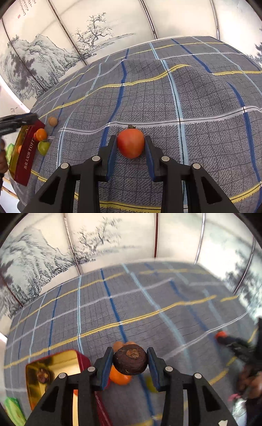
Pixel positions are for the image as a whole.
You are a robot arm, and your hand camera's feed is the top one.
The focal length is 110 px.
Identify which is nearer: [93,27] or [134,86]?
[134,86]

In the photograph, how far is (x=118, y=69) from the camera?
295 millimetres

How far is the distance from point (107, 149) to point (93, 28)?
2.217ft

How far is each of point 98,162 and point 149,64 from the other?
0.707ft

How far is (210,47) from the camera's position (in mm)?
243

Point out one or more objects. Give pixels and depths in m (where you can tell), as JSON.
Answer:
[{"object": "red tomato", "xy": [130, 145], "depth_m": 0.103}, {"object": "checked cloth", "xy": [198, 97], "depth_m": 0.135}, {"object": "painted folding screen", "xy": [95, 28], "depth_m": 0.484}, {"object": "green tomato", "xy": [43, 147], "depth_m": 0.160}, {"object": "tan fruit", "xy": [52, 121], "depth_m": 0.231}, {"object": "tin", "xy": [27, 152]}]

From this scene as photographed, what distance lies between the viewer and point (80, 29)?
473 mm

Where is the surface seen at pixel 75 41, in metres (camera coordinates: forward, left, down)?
(0.533, 0.361, -0.428)

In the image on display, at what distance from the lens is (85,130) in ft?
0.590

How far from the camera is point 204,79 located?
137mm

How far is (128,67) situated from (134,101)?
128mm

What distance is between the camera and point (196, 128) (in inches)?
4.30

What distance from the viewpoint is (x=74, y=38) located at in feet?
1.692

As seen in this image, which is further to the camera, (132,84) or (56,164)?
(132,84)

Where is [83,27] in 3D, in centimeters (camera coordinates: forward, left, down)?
(46.8, 28.6, -48.8)

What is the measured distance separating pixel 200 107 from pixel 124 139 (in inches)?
4.37

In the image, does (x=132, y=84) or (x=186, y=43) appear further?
(x=186, y=43)

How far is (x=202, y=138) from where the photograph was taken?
99 mm
